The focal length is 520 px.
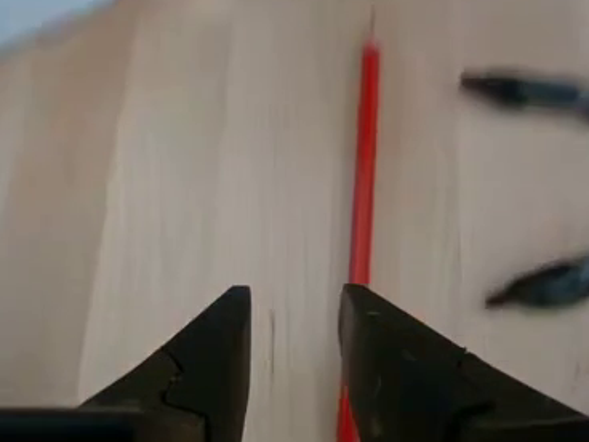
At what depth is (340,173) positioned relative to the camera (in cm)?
20.6

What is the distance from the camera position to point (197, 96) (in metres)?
0.222

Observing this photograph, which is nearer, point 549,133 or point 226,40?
point 549,133

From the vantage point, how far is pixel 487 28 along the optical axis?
0.716ft

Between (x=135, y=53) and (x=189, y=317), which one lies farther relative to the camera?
(x=135, y=53)

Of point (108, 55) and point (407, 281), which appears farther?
point (108, 55)

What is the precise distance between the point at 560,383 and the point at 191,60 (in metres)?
0.190

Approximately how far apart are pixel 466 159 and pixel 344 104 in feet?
0.171

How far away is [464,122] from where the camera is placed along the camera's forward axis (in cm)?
20.7

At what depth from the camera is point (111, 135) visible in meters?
0.221

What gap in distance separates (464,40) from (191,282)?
148 mm

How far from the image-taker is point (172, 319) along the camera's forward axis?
0.641ft

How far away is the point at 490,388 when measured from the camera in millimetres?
66

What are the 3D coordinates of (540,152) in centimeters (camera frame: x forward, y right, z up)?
(20.1, 9.1, 2.5)

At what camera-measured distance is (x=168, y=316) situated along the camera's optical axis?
0.643 ft

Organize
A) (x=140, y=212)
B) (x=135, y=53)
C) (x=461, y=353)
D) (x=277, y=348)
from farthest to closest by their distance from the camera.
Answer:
(x=135, y=53) > (x=140, y=212) > (x=277, y=348) > (x=461, y=353)

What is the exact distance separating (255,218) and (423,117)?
78 millimetres

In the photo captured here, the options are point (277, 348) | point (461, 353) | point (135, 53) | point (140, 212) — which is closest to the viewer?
point (461, 353)

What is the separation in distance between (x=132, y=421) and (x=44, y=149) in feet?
0.717

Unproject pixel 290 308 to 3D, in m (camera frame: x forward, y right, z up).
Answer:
(0.193, -0.002, -0.032)

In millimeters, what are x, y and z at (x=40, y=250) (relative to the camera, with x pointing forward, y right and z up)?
(208, -106, -12)

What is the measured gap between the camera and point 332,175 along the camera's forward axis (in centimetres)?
20.6

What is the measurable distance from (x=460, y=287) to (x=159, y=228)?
116 millimetres
